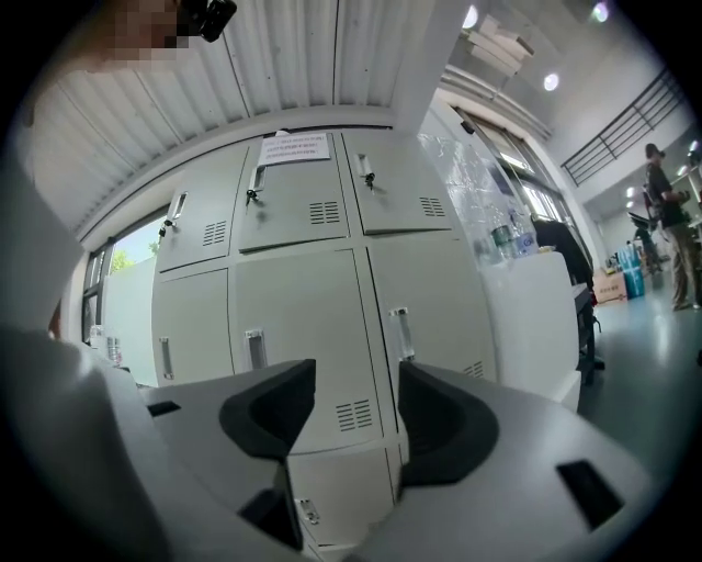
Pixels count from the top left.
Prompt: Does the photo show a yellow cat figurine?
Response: No.

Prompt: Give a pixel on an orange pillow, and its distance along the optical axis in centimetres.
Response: No orange pillow visible.

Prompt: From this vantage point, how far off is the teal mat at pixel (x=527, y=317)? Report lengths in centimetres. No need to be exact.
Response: Not in this picture.

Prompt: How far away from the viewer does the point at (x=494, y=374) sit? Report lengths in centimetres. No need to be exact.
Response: 32 cm.

